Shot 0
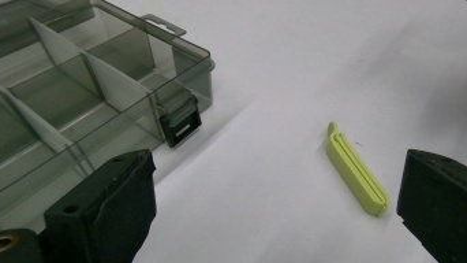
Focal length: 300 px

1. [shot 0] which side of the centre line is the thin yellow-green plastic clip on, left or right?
Right
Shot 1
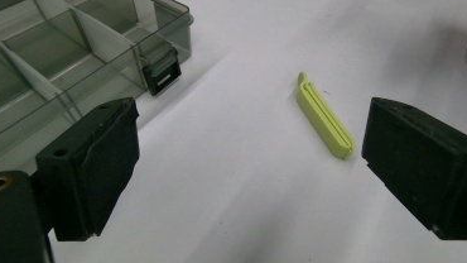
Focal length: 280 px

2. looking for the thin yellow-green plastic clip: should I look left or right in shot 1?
Right
